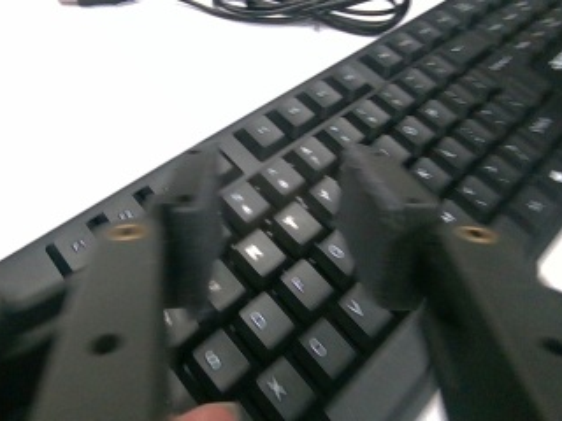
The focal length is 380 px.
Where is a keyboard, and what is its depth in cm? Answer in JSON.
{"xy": [483, 93], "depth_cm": 19.0}
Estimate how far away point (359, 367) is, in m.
0.12
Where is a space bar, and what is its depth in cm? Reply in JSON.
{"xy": [397, 363], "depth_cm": 12.3}
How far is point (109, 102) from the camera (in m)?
0.19
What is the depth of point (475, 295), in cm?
6.1
